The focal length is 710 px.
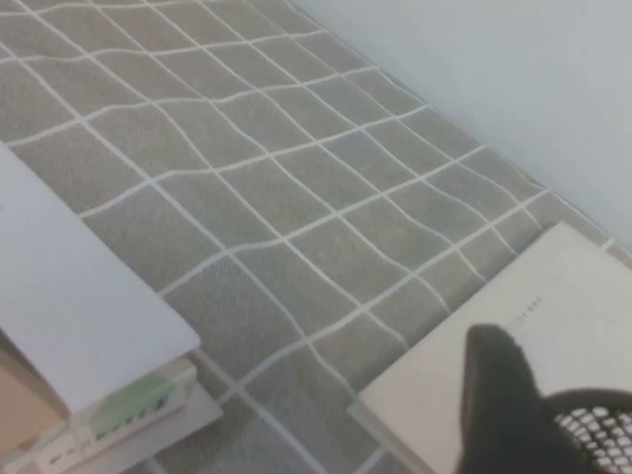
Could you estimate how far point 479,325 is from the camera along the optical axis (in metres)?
0.306

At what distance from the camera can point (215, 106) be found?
0.364m

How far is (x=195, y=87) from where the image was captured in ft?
1.219

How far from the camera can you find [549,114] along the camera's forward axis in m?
0.427

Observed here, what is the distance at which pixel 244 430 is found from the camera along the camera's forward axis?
0.227 m

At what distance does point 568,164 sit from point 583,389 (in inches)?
6.88

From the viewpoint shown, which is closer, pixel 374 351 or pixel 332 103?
pixel 374 351

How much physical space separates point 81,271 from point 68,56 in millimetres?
164

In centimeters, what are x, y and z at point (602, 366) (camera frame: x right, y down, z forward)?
(12.7, 5.8, 31.6)

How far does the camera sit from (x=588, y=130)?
0.415m

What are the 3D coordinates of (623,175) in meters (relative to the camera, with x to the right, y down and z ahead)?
(0.176, -0.035, 0.410)

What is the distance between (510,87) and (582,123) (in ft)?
0.162

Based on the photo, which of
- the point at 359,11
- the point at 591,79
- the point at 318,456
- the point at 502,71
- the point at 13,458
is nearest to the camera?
the point at 13,458

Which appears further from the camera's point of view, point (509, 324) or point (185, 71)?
point (185, 71)

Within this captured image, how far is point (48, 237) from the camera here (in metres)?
0.231

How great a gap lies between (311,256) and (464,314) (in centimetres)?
7.1

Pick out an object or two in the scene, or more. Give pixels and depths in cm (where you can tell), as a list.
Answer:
- white book (575, 295): 34.8 cm
- mesh pen holder (630, 442)

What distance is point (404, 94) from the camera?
1.528ft
